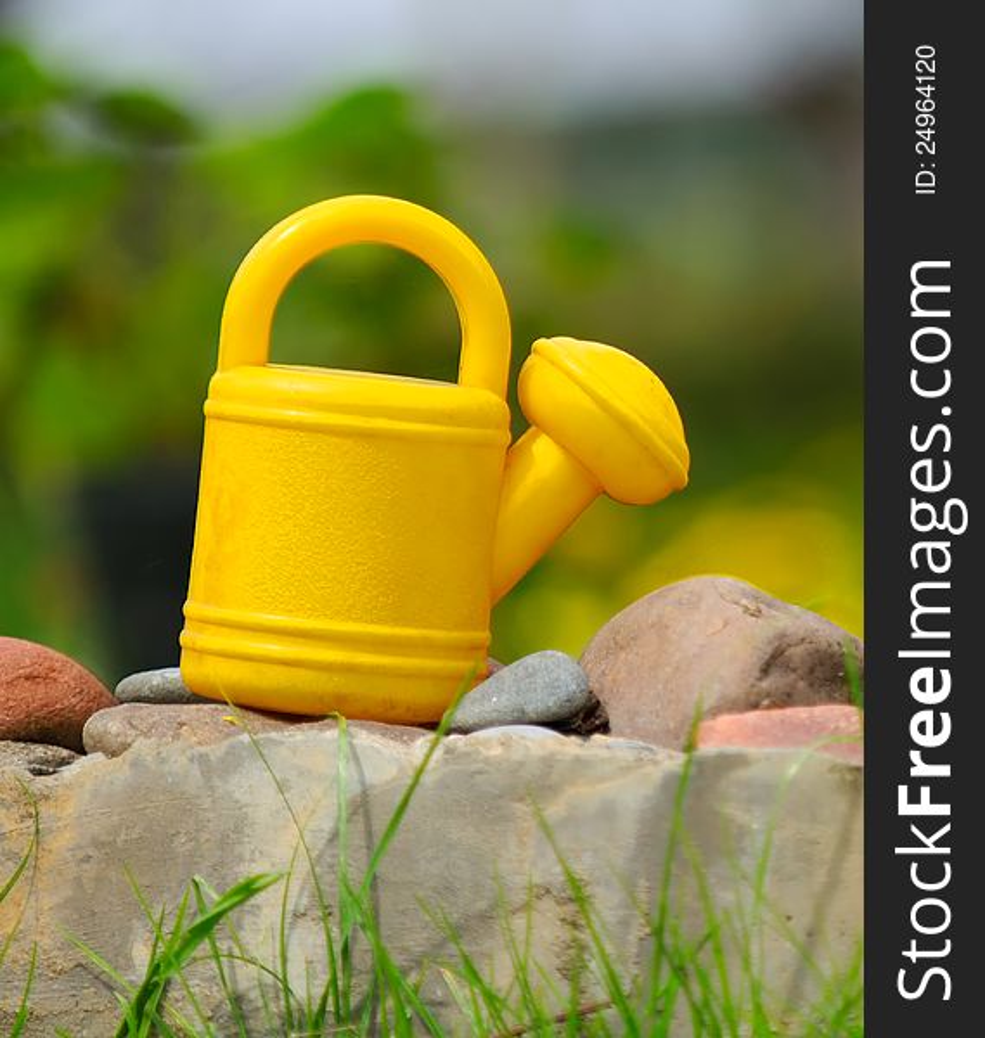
Query: Tell me the distance from the viewpoint to the brown rock at (205,727).
(A) 2216 millimeters (B) 532 millimeters (C) 4524 millimeters (D) 1086 millimeters
Result: B
Query: What distance is the watering can handle from the camera at?
(A) 981 millimeters (B) 298 millimeters (C) 541 millimeters (D) 1778 millimeters
Result: C
Query: Give an estimate of the distance between point (45,758) and the brown rock at (205,727).
(A) 61 millimeters (B) 36 millimeters
Result: B
Query: Can you tell how far the rounded gray pebble at (527,694) is from the camera?
(A) 530 millimeters (B) 335 millimeters
Result: A
Query: What's the camera's distance to the watering can spout?
(A) 1035 millimeters (B) 1962 millimeters (C) 545 millimeters
Result: C
Query: What is the depth value of point (258,595)?
(A) 533 millimeters (B) 1439 millimeters (C) 876 millimeters
Result: A
Query: The yellow watering can is less than 400 millimeters from camera, true?
(A) No (B) Yes
Result: A
